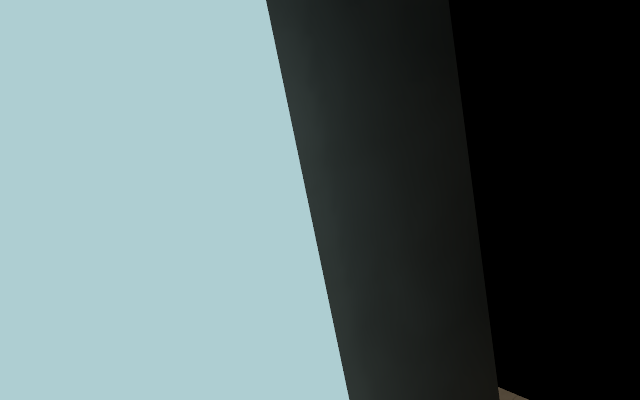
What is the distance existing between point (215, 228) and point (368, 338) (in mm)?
840

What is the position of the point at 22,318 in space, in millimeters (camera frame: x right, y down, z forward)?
(-431, 172, 725)

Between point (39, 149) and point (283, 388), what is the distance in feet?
2.078

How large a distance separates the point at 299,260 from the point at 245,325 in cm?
16.6

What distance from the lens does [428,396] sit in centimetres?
176.1

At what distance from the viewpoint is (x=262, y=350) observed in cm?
97.6

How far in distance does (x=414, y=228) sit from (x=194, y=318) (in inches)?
37.19

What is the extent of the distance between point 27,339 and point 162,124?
381mm

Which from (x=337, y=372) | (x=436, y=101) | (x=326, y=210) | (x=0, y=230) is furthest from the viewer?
(x=436, y=101)

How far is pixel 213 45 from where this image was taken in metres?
0.871

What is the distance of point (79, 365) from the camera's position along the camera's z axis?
0.776 m

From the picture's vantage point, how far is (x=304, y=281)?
1026 mm

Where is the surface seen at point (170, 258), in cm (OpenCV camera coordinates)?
(-25.5, 10.0, 85.2)

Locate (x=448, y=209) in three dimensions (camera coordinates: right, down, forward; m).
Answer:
(0.451, 0.033, 1.754)

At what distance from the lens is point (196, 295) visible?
88.5 cm

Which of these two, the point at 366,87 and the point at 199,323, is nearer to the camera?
the point at 199,323

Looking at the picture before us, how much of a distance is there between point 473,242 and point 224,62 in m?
1.283

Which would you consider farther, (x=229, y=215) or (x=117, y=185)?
(x=229, y=215)

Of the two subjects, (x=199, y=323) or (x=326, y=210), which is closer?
(x=199, y=323)

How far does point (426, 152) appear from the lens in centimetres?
166.5

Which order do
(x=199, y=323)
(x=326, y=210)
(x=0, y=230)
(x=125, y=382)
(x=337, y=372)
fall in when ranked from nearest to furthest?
(x=0, y=230) → (x=125, y=382) → (x=199, y=323) → (x=337, y=372) → (x=326, y=210)

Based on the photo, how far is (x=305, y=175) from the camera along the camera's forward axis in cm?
137.5

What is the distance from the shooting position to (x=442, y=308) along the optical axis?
177.3 centimetres
